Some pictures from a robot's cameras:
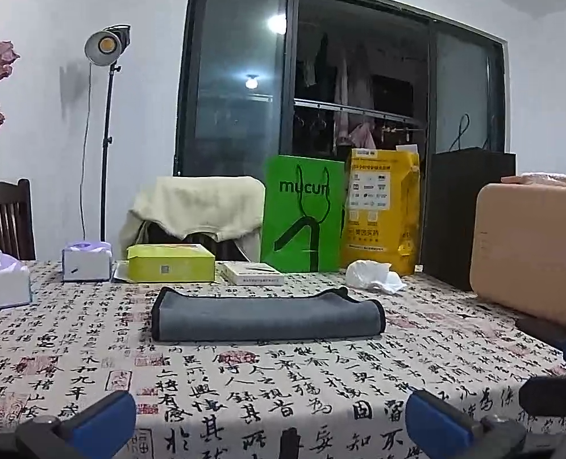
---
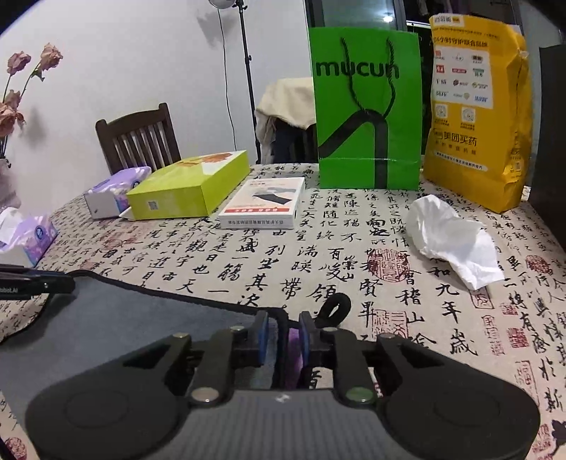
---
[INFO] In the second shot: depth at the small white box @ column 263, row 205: 33.8 centimeters.
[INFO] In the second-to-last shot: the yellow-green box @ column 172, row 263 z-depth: 80.2 centimeters.
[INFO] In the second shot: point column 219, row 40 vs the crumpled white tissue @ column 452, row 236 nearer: The crumpled white tissue @ column 452, row 236.
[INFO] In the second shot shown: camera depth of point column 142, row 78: 86.3 centimeters.
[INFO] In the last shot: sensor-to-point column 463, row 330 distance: 16.7 centimeters.
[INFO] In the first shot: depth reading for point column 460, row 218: 94.7 centimeters.
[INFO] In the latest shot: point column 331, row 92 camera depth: 34.3 centimeters.
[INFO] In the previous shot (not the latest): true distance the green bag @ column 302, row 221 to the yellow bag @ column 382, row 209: 20.2 centimeters.
